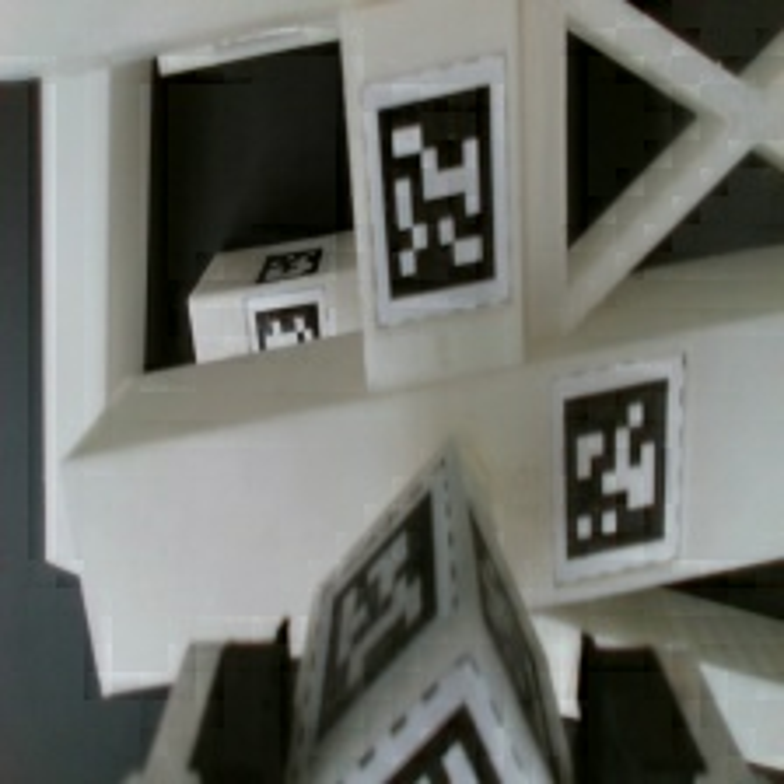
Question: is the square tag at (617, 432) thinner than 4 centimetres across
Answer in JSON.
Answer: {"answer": true}

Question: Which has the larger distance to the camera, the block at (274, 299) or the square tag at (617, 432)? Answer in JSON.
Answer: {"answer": "block"}

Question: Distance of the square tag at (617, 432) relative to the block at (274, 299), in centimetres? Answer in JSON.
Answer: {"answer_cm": 10.2}

